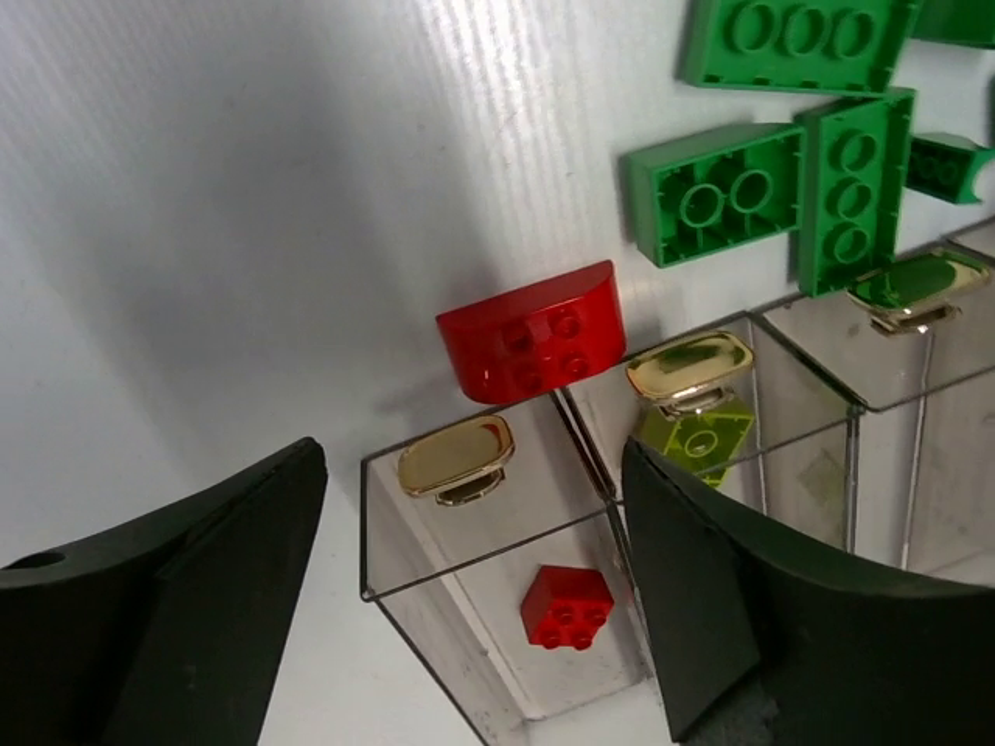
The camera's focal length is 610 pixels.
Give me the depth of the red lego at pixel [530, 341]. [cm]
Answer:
19.8 cm
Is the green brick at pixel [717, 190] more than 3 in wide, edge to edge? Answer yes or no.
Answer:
No
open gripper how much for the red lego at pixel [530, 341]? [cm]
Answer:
3.5 cm
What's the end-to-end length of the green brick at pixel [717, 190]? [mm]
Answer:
52 mm
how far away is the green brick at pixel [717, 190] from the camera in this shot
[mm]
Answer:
179 mm
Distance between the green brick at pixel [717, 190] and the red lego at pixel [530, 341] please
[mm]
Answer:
72 mm
